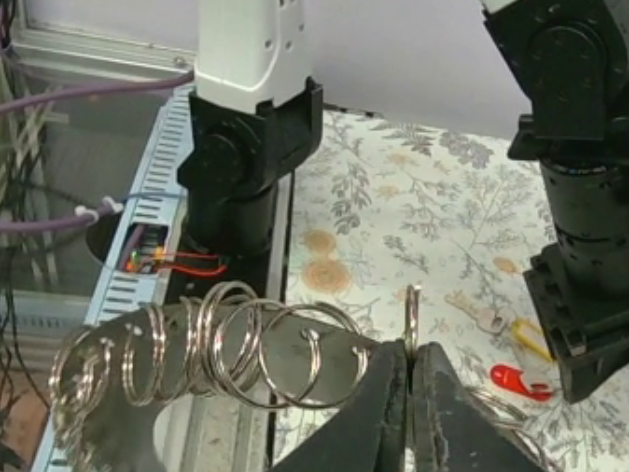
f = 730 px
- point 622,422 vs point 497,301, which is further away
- point 497,301
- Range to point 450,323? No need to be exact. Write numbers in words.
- fifty-six centimetres
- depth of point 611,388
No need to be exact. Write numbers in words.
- fifty-three centimetres
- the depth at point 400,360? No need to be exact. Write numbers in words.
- thirteen centimetres
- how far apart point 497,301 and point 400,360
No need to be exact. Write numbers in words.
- forty-eight centimetres
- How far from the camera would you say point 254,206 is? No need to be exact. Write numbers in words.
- fifty-four centimetres
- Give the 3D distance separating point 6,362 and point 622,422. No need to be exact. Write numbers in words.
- forty-two centimetres
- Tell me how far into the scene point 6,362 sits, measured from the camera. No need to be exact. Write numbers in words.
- forty-nine centimetres
